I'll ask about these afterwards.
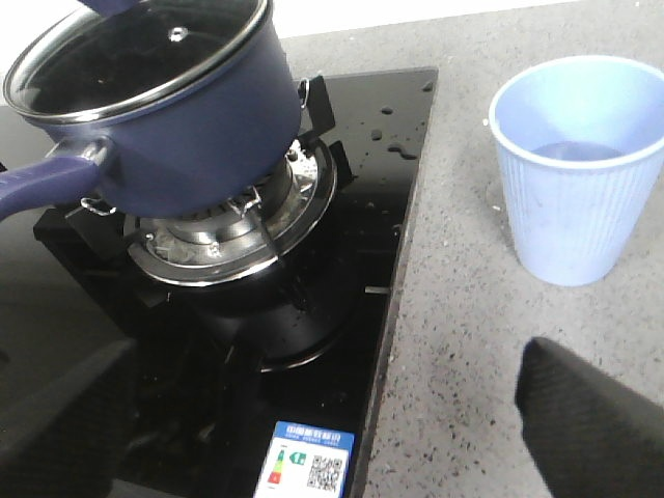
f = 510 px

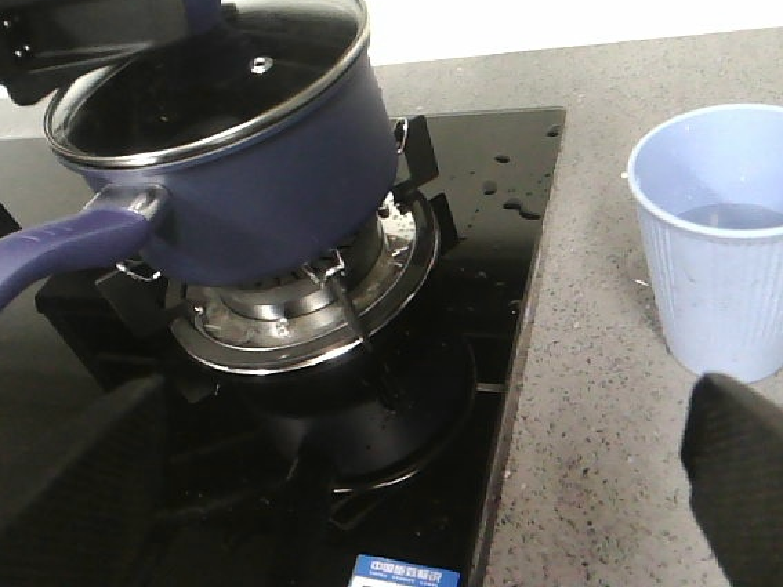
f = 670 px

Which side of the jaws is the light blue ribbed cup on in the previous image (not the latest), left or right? right
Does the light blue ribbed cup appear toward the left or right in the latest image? right
